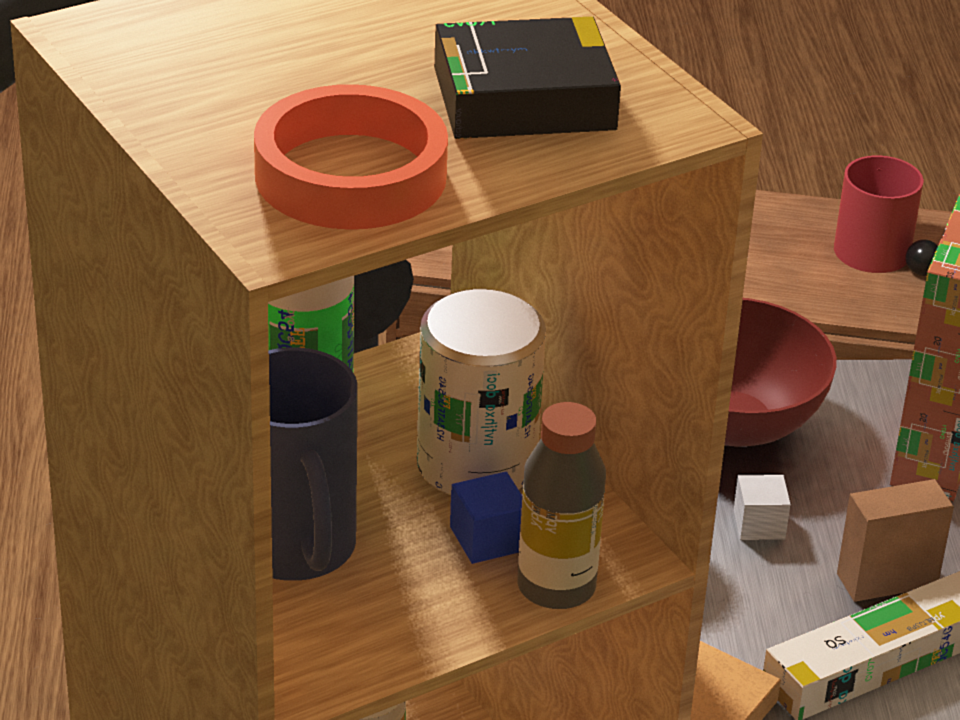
> Estimate the distance between the camera and point (516, 686).
5.7 ft from the camera.
> What distance is there between the mug at (312, 462) and point (829, 227)?
Around 5.7 ft, point to point.
> I want to know how far the mug at (312, 462) is from the camera.
Somewhere near 4.6 ft.
> Please report how much more distance separates the camera from point (904, 164) than from the bottle at (562, 510).
Point (904, 164) is farther by 5.1 ft.
> Please give distance of point (507, 718) from the can at (479, 387).
Close to 1.3 ft.
> How far would I have to move to get from point (46, 608) to the bottle at (562, 510) in a straight line?
Roughly 5.8 ft in a straight line.
> Is the can at (479, 387) nearer to the camera than point (837, 617), or the other way round?
The can at (479, 387) sits closer.
> How far away from the viewer does point (829, 227) sit?
Depth: 9.9 ft.
